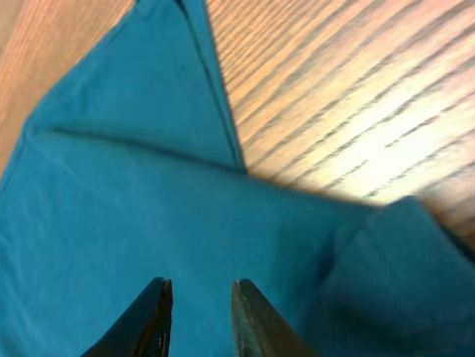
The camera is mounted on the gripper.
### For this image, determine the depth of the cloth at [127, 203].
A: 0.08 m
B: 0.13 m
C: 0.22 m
C

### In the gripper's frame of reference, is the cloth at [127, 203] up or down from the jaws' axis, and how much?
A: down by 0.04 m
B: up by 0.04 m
A

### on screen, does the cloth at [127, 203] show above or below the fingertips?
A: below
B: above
B

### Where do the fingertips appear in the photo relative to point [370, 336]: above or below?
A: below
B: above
B

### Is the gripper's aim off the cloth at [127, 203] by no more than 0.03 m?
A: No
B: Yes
A

